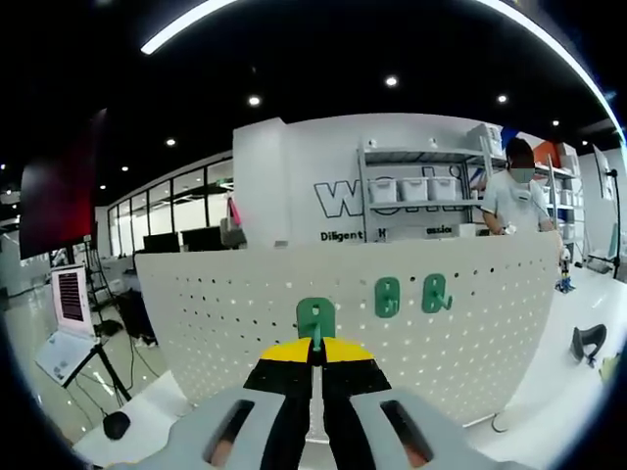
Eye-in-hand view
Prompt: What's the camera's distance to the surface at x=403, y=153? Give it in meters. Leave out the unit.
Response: 1.93

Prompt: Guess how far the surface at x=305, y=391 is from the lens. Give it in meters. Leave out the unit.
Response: 0.06

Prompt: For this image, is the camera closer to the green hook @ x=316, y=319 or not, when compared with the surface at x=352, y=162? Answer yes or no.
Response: Yes.

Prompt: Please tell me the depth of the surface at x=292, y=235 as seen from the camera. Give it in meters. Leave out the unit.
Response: 2.71

